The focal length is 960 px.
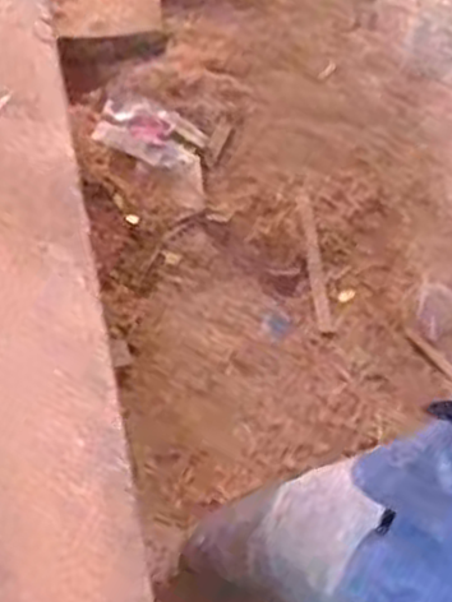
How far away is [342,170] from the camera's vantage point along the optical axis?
1.57 meters

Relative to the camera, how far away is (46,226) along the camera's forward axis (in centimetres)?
69.6

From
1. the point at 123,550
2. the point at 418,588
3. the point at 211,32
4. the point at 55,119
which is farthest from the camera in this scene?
the point at 211,32

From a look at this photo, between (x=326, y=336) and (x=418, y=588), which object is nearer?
(x=418, y=588)

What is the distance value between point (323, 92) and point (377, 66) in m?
0.10

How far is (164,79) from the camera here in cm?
157.2

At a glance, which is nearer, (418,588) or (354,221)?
(418,588)

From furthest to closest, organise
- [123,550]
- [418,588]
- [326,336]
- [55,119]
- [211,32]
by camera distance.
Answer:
1. [211,32]
2. [326,336]
3. [55,119]
4. [123,550]
5. [418,588]

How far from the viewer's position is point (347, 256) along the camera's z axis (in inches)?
59.13

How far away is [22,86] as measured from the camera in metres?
0.73

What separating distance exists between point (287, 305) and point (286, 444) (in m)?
0.22

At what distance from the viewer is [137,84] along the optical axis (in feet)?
5.10

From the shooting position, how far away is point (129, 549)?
61.2 cm

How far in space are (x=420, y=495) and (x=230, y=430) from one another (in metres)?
0.91

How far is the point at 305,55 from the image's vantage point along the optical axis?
1.64 meters

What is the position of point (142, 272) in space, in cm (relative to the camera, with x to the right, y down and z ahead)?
(-12.7, -4.3, 148.0)

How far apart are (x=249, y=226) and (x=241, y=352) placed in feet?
0.65

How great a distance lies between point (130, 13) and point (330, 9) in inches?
12.99

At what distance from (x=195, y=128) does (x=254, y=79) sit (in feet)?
0.44

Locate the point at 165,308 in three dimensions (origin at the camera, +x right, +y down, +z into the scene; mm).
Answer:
(-92, 11, 1470)

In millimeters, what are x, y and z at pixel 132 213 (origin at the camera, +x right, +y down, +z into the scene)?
(-144, -132, 1492)

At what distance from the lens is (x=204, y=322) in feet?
4.83

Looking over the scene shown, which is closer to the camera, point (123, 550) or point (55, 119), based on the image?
point (123, 550)
